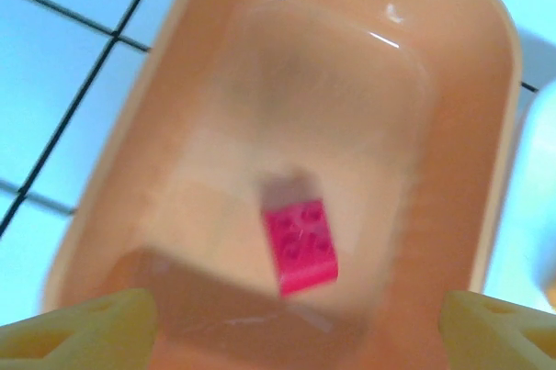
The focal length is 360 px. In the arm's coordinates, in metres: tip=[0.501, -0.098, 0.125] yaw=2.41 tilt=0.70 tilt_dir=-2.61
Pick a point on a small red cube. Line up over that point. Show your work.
Small red cube: pixel (299, 233)
Where the gripper would land: (247, 276)
Error right in the image ≈ 0.024 m
Error up in the image ≈ 0.023 m
Image right, in the arm's axes = (cos(yaw), sin(yaw)) = (cos(2.41), sin(2.41)) = (-0.744, 0.668)
Image up, in the arm's axes = (-sin(yaw), cos(yaw)) = (-0.668, -0.744)
Move = error right × image right + error up × image up = 0.024 × (-0.744, 0.668) + 0.023 × (-0.668, -0.744) = (-0.033, -0.001) m
New position = tip + move = (0.501, -0.098) + (-0.033, -0.001) = (0.468, -0.099) m
Distance to move = √((-0.033)² + (-0.001)²) = 0.033 m
Lined up before the move (within 0.02 m)? 0.033 ≥ 0.02, so no
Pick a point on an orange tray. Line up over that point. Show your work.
Orange tray: pixel (350, 79)
Where the gripper would land: (247, 276)
Error right in the image ≈ 0.062 m
Error up in the image ≈ 0.120 m
Image right, in the arm's axes = (cos(yaw), sin(yaw)) = (cos(2.41), sin(2.41)) = (-0.744, 0.668)
Image up, in the arm's axes = (-sin(yaw), cos(yaw)) = (-0.668, -0.744)
Move = error right × image right + error up × image up = 0.062 × (-0.744, 0.668) + 0.120 × (-0.668, -0.744) = (-0.126, -0.048) m
New position = tip + move = (0.501, -0.098) + (-0.126, -0.048) = (0.375, -0.146) m
Distance to move = √((-0.126)² + (-0.048)²) = 0.135 m
Lined up before the move (within 0.02 m)? 0.135 ≥ 0.02, so no
